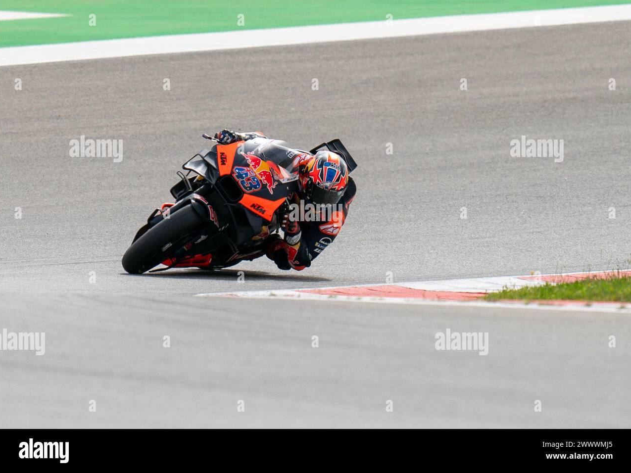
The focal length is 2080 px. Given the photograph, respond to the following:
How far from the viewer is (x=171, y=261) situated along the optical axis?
19.9 meters

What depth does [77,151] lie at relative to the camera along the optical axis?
34.0 meters

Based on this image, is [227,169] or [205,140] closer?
[227,169]

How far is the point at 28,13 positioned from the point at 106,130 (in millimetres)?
17588

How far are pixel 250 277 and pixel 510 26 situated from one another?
27.0 metres

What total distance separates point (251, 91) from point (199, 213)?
20.7 meters

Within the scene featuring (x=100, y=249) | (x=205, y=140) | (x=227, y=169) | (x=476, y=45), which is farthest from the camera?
(x=476, y=45)

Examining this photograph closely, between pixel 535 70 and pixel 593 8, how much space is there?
9638 mm

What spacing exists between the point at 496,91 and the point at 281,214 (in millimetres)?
21074

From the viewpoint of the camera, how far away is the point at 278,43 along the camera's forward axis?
43.8 meters

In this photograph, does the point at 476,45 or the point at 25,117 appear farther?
the point at 476,45

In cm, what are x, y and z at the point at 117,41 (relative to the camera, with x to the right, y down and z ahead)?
(-425, -418, 4472)

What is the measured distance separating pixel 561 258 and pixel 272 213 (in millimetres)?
5142

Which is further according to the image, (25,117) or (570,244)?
(25,117)

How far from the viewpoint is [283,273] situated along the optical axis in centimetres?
2169

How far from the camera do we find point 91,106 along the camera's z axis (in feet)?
123

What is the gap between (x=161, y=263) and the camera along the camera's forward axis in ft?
64.5

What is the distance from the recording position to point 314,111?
37812mm

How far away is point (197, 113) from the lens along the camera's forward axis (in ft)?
123

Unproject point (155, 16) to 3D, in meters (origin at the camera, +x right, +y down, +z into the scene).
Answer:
(-3.91, -5.36, 50.72)

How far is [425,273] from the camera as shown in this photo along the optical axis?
2128 cm
